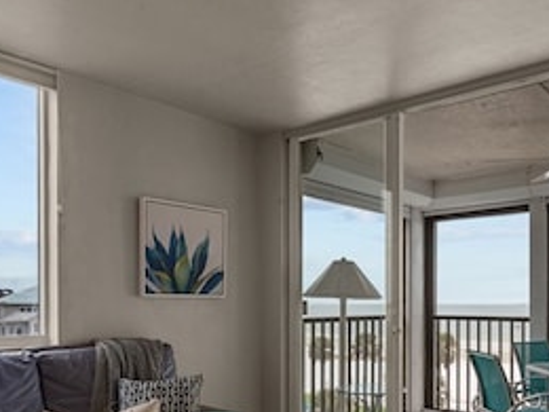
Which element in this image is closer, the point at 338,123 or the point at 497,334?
the point at 338,123

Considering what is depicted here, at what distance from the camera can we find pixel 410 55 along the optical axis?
9.71ft

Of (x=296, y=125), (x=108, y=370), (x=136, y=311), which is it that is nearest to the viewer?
(x=108, y=370)

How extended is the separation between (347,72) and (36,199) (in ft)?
6.17

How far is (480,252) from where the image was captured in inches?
225

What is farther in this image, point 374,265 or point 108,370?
point 374,265

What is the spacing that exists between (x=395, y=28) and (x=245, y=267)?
7.23 ft

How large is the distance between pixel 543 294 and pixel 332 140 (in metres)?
2.73

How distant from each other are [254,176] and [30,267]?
1.70 m

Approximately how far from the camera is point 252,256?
170 inches

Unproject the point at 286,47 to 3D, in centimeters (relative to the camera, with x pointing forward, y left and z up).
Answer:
(300, -9, 79)

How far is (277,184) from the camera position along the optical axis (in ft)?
14.2

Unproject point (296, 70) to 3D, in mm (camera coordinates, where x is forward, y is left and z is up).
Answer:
(3268, -158, 738)

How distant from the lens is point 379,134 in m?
3.84

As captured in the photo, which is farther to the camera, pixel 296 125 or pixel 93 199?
pixel 296 125

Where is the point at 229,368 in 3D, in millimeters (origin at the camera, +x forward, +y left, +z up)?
(4037, 317, -1205)

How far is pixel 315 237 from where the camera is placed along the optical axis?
13.6 feet

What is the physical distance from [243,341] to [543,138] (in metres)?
2.97

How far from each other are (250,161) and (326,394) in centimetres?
189

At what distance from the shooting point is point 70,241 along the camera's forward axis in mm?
3418

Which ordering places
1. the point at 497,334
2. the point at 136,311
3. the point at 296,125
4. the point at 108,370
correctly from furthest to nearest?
the point at 497,334
the point at 296,125
the point at 136,311
the point at 108,370

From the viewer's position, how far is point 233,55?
3.15 metres

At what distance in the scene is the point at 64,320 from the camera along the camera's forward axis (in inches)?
131
